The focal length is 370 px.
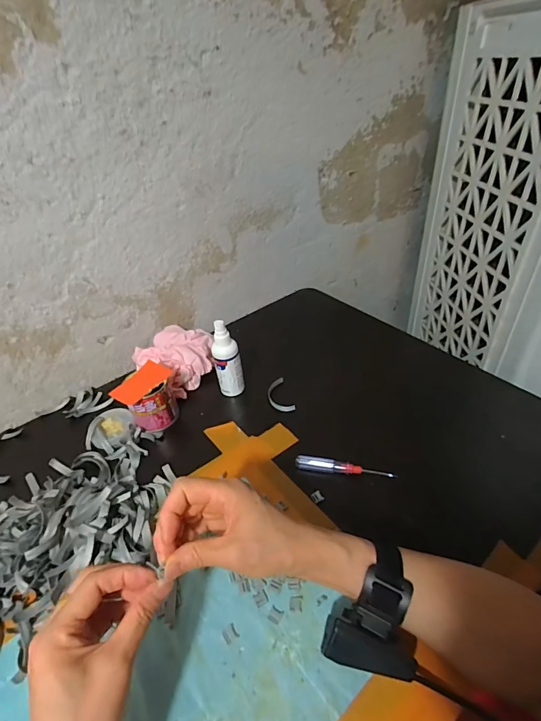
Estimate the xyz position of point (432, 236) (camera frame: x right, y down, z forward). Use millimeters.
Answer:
(375, -287, 862)

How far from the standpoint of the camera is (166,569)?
0.939ft

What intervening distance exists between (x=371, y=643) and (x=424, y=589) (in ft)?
0.196

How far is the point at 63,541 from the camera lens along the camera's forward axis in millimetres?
397

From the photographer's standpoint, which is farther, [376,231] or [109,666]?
[376,231]

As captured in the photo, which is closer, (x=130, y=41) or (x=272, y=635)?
(x=272, y=635)

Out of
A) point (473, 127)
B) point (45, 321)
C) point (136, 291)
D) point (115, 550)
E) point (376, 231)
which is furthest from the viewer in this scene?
point (376, 231)

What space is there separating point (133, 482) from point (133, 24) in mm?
558

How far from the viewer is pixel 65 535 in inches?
15.78

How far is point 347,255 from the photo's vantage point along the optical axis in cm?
88.8

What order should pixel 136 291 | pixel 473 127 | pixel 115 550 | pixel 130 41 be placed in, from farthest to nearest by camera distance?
pixel 473 127
pixel 136 291
pixel 130 41
pixel 115 550

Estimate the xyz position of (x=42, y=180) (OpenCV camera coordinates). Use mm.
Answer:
(-284, -225, 465)

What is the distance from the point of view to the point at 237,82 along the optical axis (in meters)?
0.560

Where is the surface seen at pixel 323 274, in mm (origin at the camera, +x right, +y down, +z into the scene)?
(122, -200, 864)

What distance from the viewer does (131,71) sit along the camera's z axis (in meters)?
0.471

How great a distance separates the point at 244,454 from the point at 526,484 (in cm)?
35.9

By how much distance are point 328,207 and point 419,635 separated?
0.727 m

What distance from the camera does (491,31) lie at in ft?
1.957

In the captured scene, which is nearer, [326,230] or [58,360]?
[58,360]

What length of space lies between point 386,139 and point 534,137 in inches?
12.61

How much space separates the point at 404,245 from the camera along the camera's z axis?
1.023 m

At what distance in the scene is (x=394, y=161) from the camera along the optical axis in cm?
83.7

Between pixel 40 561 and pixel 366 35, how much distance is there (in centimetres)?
90.9
